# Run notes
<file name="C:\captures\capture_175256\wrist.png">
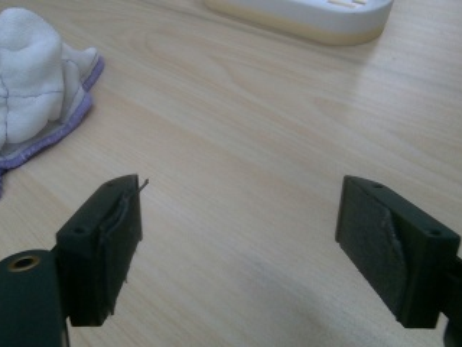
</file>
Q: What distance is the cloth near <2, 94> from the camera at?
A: approx. 173 mm
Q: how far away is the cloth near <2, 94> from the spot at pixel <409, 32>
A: approx. 280 mm
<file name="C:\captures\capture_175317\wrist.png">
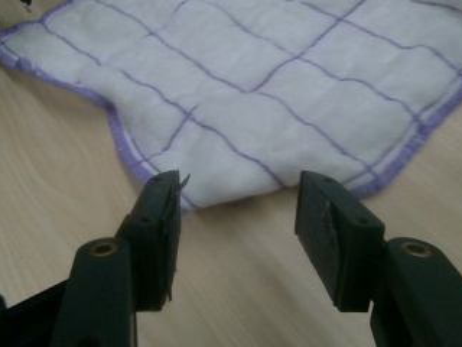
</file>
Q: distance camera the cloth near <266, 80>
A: approx. 194 mm
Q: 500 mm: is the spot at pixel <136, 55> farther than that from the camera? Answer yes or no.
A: no
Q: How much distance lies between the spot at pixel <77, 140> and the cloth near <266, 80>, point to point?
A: approx. 120 mm
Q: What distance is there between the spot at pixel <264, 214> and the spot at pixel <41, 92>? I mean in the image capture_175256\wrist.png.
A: approx. 149 mm
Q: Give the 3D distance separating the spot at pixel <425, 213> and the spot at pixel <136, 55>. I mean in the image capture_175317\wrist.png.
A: approx. 192 mm
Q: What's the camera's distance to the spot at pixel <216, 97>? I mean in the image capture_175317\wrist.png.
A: approx. 186 mm
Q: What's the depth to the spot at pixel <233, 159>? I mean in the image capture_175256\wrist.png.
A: approx. 180 mm
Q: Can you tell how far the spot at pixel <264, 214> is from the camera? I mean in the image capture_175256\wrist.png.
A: approx. 158 mm
